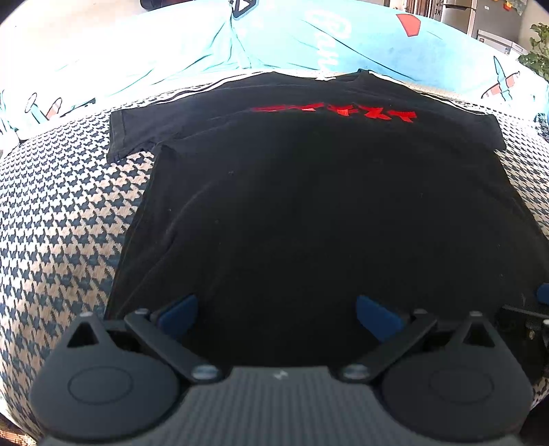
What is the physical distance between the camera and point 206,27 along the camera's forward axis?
1.095ft

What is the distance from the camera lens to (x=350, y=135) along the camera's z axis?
0.256m

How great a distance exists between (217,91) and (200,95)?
0.082 feet

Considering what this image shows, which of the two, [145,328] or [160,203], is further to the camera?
[160,203]

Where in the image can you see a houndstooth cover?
(69, 223)

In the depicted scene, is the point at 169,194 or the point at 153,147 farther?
the point at 153,147

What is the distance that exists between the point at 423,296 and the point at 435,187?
0.395 ft

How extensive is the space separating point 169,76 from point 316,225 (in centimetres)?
42.7

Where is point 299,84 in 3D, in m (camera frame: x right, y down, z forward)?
(0.028, -0.227, 0.332)

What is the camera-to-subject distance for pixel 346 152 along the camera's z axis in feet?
0.777

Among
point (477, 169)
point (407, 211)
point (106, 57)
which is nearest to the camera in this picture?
point (407, 211)

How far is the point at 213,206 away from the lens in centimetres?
19.5

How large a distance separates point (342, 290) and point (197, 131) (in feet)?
0.747

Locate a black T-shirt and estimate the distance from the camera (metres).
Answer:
[309,206], 0.194 metres

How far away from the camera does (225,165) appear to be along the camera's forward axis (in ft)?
0.735

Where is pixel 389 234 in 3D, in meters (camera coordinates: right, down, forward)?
(0.081, -0.002, 0.178)

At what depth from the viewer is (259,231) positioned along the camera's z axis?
180mm

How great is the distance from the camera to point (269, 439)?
39 mm

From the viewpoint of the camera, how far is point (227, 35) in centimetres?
34.8
